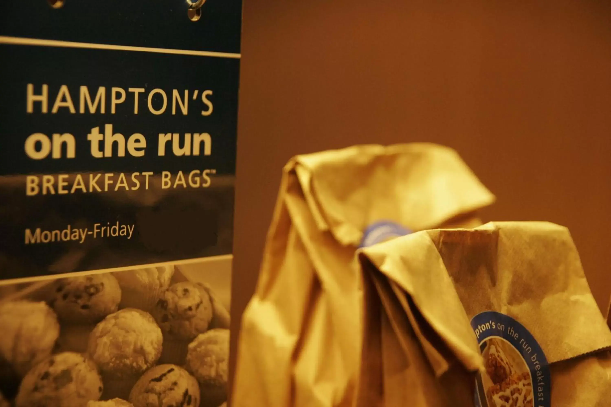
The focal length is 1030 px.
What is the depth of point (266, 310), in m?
0.755
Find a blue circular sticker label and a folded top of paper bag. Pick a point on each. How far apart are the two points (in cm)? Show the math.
Blue circular sticker label: at (382, 232), depth: about 75.6 cm
Folded top of paper bag: at (387, 187), depth: about 79.5 cm
Difference across the image: about 3.5 cm
Depth difference = 79.5 - 75.6 = 3.9 cm
Distance = sqrt(difference across the image^2 + depth difference^2) = sqrt(3.5^2 + 3.9^2) = 5.2 cm
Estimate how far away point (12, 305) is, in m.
0.566
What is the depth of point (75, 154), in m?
0.573
